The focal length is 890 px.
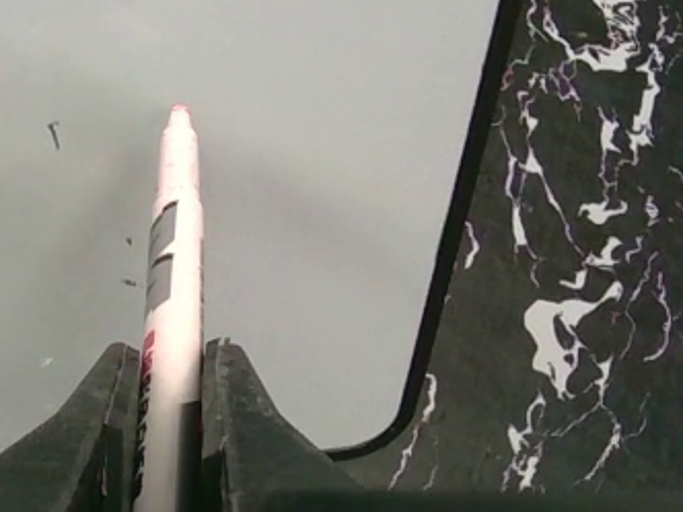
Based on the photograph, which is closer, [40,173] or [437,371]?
[40,173]

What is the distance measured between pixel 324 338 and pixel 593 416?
0.15 metres

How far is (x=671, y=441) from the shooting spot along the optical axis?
373 mm

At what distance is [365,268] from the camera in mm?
252

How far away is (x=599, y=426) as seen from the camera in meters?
0.36

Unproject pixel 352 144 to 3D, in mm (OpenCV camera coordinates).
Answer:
(2, -28, 225)

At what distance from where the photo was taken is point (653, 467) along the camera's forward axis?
366 millimetres

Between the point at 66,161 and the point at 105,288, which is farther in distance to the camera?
the point at 105,288

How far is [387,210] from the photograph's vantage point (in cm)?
24.1

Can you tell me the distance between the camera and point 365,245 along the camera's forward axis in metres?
0.25

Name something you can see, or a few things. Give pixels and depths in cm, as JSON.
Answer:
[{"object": "marker", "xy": [171, 229], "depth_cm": 16.0}]

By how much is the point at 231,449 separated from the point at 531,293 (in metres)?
0.29

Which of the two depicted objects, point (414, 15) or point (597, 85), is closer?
point (414, 15)

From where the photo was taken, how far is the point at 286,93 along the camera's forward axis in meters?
0.21

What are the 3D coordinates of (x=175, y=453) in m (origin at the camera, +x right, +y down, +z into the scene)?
(-0.023, 0.027, 0.119)

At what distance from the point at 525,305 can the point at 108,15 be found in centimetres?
23.4

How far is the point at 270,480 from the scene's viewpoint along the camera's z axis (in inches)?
3.44

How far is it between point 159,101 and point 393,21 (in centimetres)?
5.7
